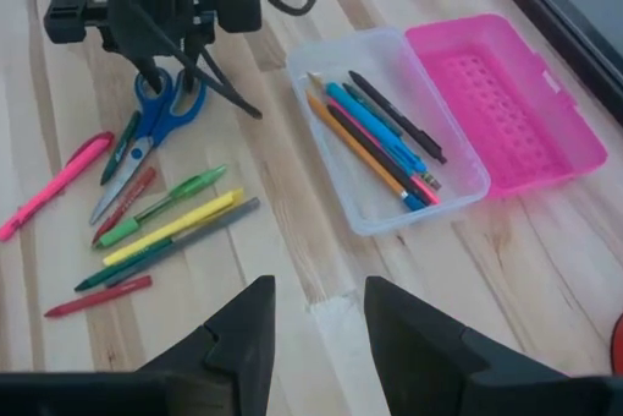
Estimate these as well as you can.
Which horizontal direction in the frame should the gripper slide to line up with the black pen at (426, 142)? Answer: Right
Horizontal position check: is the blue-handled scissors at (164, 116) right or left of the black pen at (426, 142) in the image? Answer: Left
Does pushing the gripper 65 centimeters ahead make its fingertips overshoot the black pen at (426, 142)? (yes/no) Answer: Yes
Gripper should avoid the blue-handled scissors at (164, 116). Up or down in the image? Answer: Down
